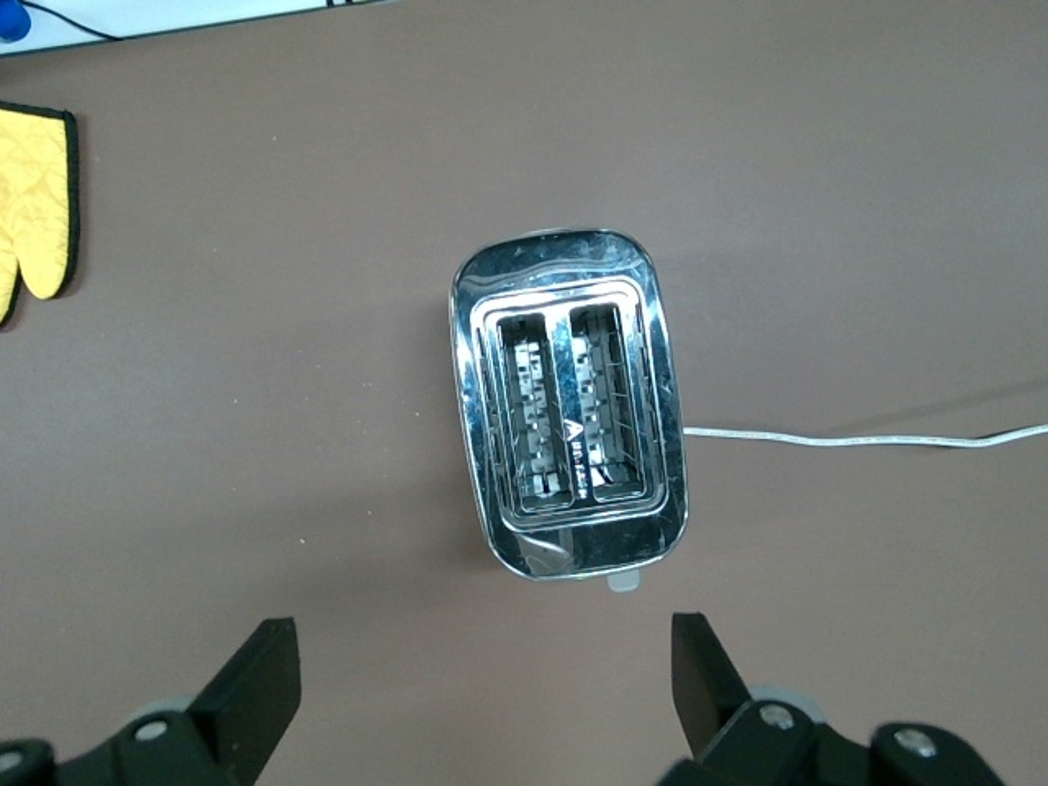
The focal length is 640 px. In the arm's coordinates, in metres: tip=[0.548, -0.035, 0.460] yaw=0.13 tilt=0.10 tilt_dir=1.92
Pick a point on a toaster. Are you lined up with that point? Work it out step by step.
Toaster: pixel (569, 400)
Where the gripper would land: (518, 469)
Error right in the picture: about 0.037 m
Error up in the picture: about 0.051 m
Picture right, in the arm's axes = (cos(yaw), sin(yaw)) = (cos(0.13), sin(0.13)) = (0.992, 0.130)
Picture up, in the arm's axes = (-sin(yaw), cos(yaw)) = (-0.130, 0.992)
Move = error right * picture right + error up * picture up = 0.037 * (0.992, 0.130) + 0.051 * (-0.130, 0.992) = (0.030, 0.055) m
New position = tip + move = (0.548, -0.035) + (0.030, 0.055) = (0.578, 0.020) m
Length of the move = sqrt(0.030^2 + 0.055^2) = 0.063 m
Lined up (within 0.02 m)? 0.063 >= 0.02, so no
